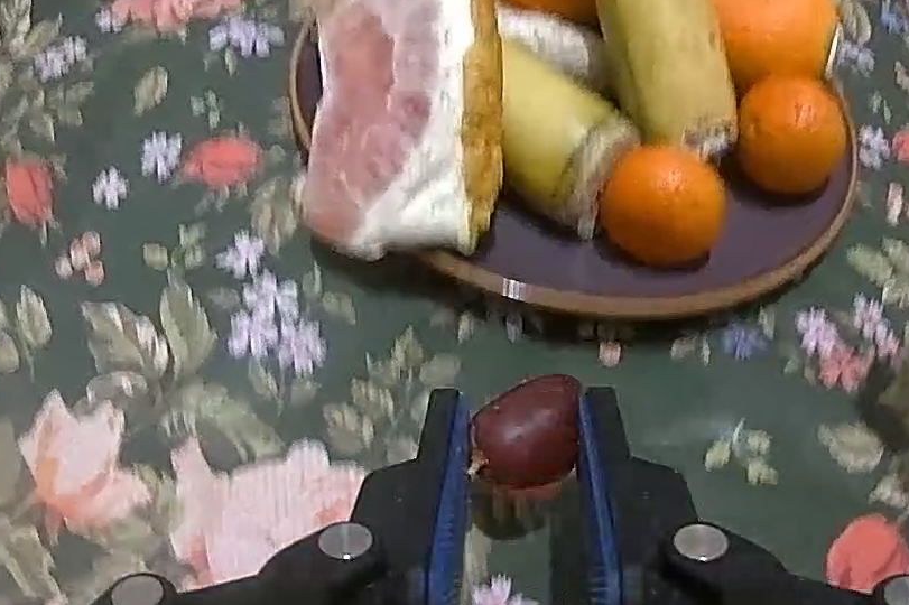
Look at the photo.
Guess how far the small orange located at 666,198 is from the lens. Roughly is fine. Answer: around 17 centimeters
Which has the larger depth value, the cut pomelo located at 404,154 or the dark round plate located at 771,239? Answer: the dark round plate
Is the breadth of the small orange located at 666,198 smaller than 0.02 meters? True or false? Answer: false
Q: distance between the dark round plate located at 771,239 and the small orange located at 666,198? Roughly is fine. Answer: around 5 centimeters
